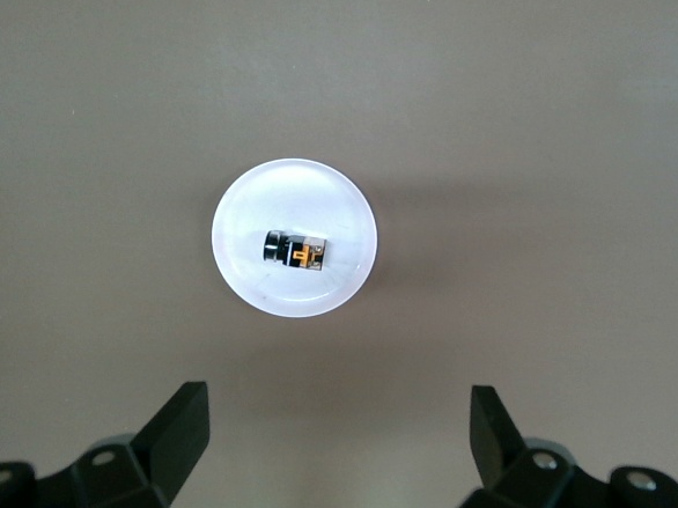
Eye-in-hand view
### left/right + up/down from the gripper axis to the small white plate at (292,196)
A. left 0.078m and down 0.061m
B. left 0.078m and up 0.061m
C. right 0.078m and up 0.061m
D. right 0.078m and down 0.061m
B

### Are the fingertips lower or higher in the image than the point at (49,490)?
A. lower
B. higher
B

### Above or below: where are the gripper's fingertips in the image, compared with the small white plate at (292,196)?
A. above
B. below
B

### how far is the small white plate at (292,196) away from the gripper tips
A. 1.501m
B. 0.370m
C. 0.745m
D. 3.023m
B

